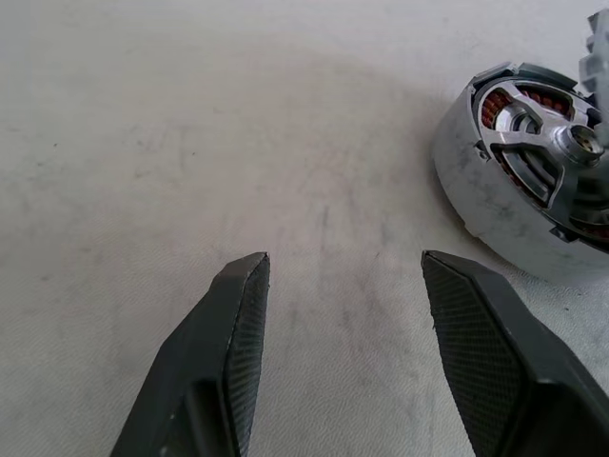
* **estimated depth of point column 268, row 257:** 12 cm
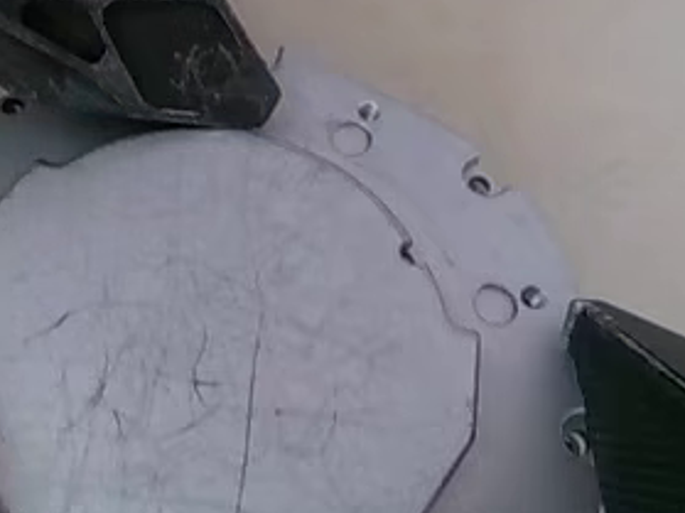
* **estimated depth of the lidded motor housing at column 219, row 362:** 10 cm
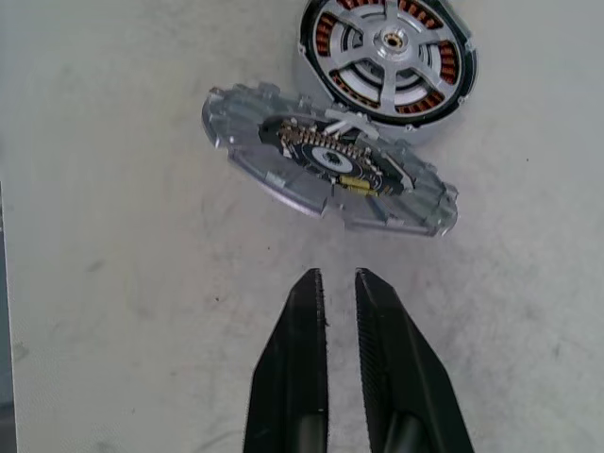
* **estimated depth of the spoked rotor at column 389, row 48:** 20 cm
